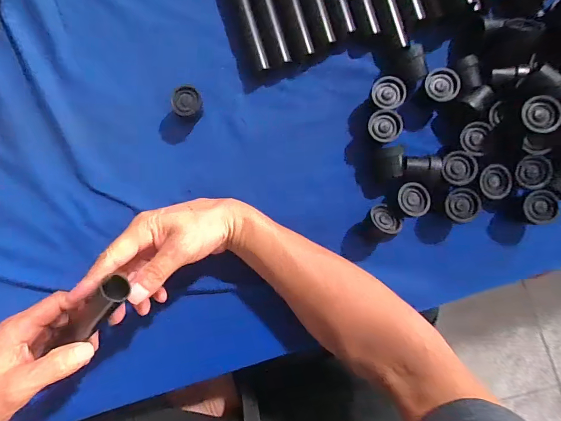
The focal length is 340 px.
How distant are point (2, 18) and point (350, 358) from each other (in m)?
0.56

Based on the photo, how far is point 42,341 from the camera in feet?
1.01

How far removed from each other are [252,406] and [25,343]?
30.8cm

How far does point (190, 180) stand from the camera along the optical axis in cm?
39.1

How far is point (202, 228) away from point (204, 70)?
20.6 cm

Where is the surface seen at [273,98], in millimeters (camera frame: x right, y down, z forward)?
(-10, -132, 398)

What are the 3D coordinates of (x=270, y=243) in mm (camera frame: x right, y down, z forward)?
(-11, 33, 331)

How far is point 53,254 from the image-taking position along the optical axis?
363 millimetres

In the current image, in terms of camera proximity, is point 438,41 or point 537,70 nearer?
point 537,70

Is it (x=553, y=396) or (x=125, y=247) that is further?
(x=553, y=396)

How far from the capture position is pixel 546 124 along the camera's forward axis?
0.33 meters

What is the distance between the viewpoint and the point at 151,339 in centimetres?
37.9

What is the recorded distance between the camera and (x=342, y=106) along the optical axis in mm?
397

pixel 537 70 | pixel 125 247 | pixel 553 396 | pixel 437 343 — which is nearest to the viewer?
pixel 125 247

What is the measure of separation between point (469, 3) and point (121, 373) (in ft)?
1.81

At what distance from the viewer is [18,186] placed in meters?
0.37

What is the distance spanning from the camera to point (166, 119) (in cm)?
39.0

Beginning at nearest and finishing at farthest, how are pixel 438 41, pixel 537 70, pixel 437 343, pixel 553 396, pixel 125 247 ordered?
pixel 125 247
pixel 437 343
pixel 537 70
pixel 438 41
pixel 553 396

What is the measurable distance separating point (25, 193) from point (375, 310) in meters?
0.41

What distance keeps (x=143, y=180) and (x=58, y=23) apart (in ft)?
0.74

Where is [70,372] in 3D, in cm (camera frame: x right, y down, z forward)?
(-18.1, 13.9, 26.8)

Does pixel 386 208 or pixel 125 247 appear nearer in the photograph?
pixel 125 247

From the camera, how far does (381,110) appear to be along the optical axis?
0.37 metres
